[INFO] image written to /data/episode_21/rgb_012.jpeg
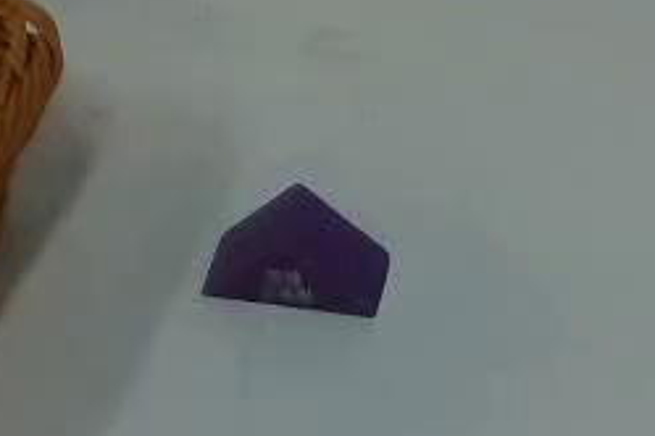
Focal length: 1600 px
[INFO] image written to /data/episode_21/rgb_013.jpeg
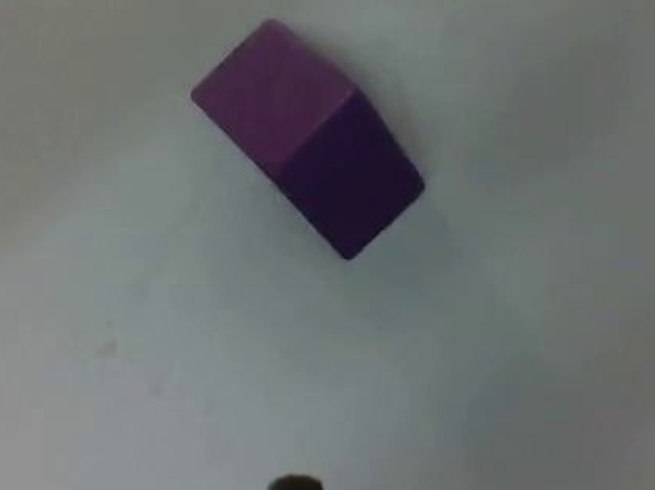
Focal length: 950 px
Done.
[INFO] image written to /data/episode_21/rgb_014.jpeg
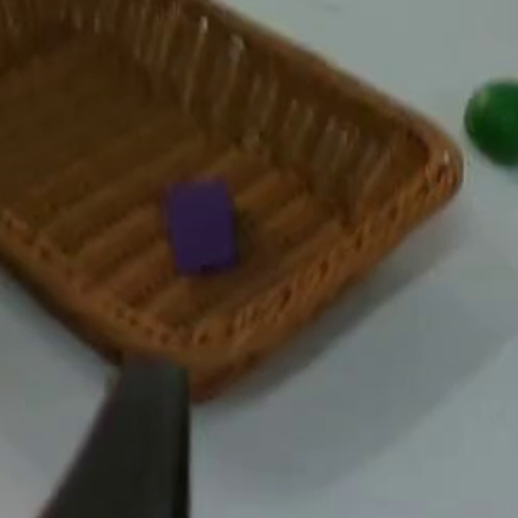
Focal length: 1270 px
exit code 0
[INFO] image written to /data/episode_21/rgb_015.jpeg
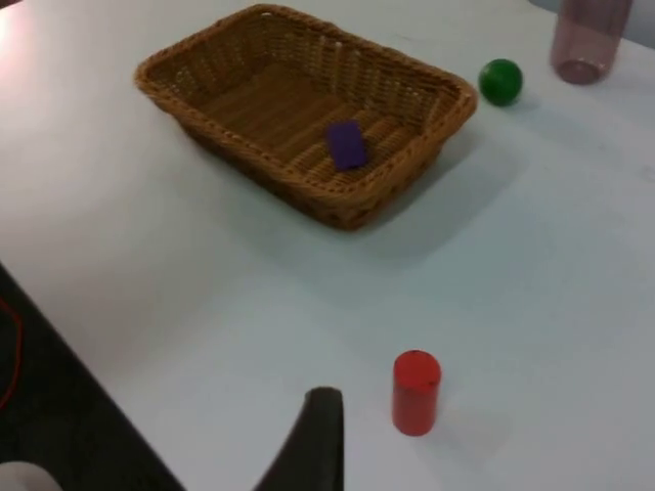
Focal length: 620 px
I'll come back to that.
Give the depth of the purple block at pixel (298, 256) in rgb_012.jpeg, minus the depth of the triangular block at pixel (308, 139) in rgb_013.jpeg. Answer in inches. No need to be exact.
12
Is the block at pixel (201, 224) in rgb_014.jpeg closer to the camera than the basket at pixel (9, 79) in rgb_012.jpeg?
no
